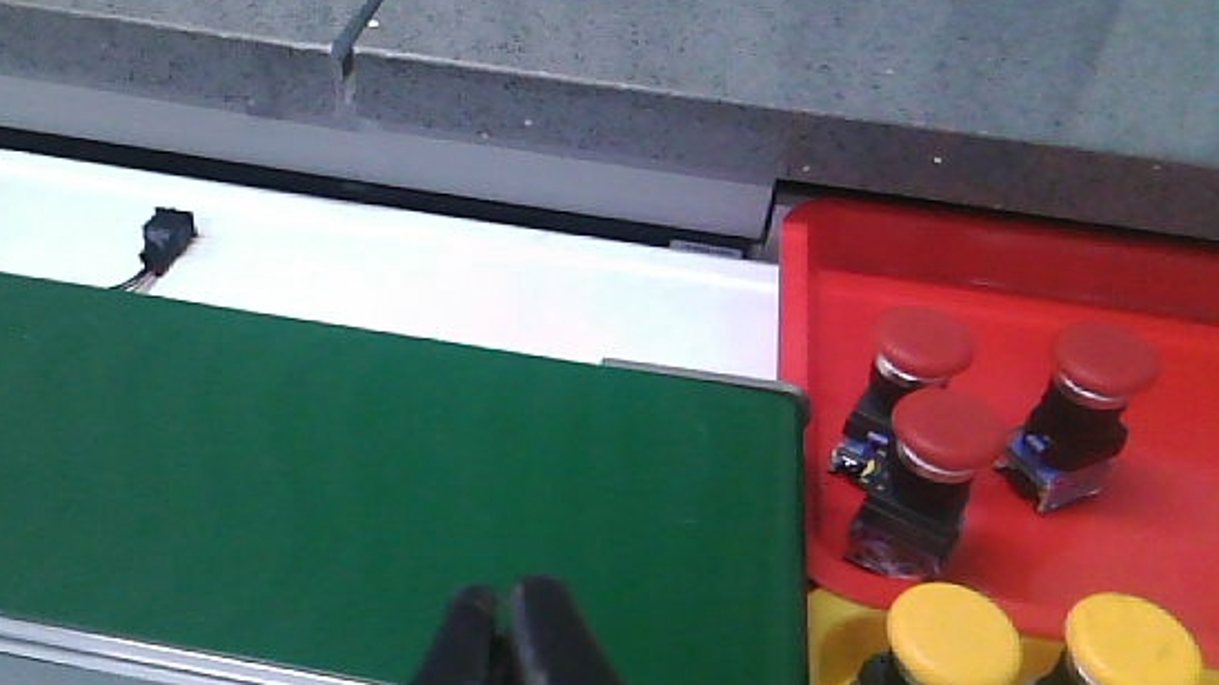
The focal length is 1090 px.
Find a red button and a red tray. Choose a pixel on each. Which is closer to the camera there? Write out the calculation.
Red button: at (924, 341), depth ≈ 41.9 cm
Red tray: at (1019, 279), depth ≈ 55.7 cm
Comparison: 41.9 < 55.7
Closer to the camera: red button
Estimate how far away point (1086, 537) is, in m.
0.446
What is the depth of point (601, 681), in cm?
9.0
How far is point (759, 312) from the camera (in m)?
0.552
